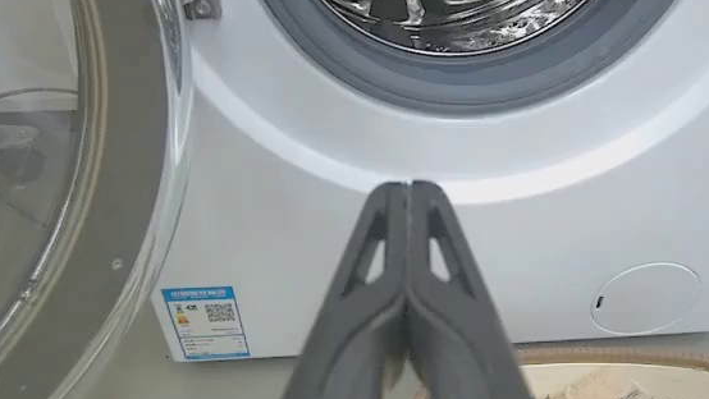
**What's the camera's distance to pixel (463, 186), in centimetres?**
55.5 centimetres.

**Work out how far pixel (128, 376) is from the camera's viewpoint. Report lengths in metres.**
0.730 metres.

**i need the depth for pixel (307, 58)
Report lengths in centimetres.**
49.4 centimetres.

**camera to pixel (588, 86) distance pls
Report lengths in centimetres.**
49.9 centimetres.

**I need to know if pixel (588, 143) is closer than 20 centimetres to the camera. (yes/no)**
No.

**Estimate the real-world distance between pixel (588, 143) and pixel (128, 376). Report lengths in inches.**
21.7 inches.

